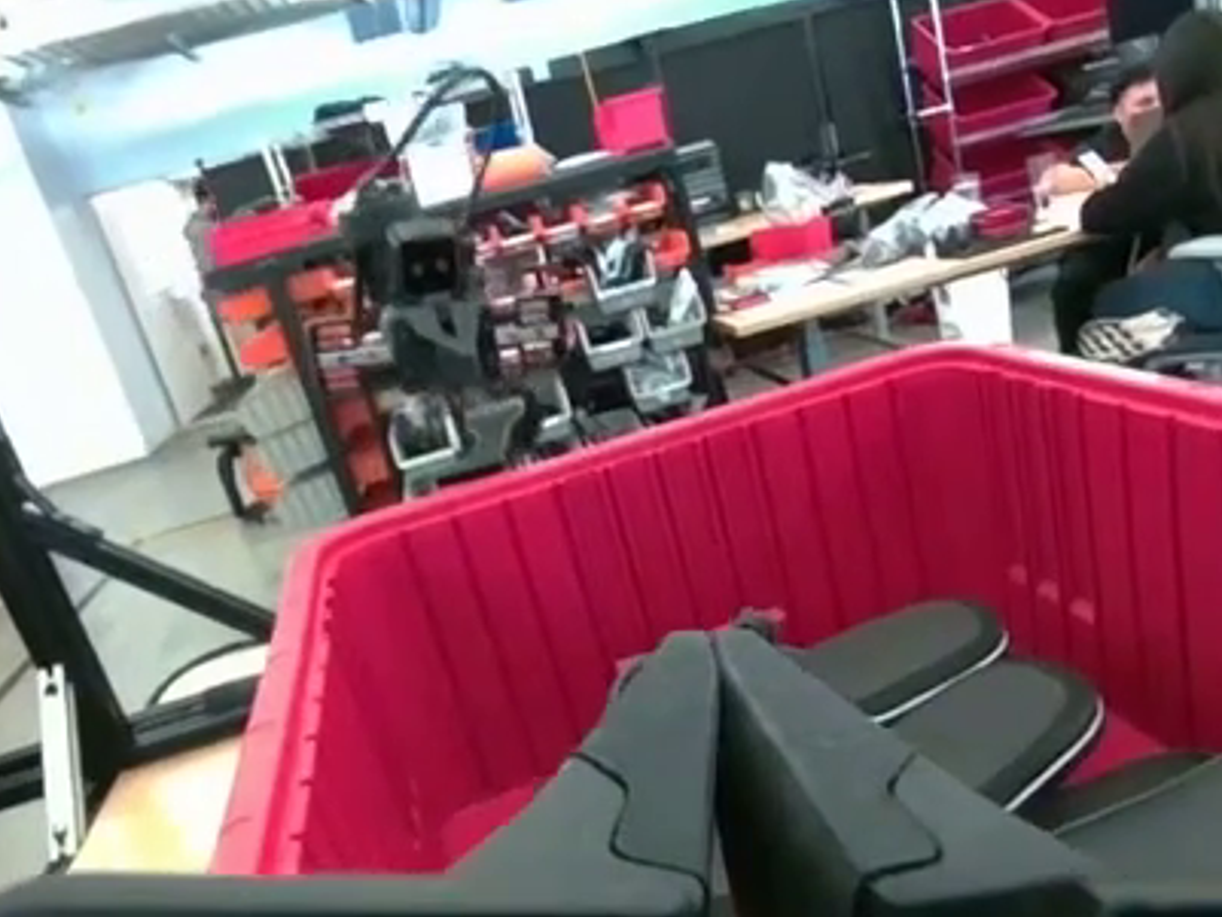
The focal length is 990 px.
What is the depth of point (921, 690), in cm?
47.3
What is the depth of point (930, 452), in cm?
63.7
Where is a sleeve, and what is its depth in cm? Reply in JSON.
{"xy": [1132, 208], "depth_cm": 242.8}
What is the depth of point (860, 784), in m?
0.068
